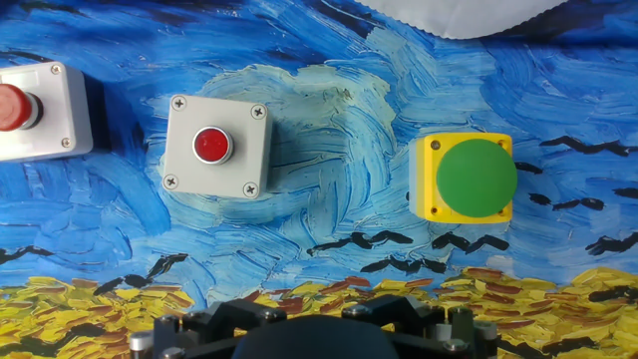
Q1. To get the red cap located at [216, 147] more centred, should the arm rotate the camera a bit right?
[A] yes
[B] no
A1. [B]

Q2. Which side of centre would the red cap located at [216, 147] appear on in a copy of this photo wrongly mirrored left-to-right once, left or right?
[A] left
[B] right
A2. [B]

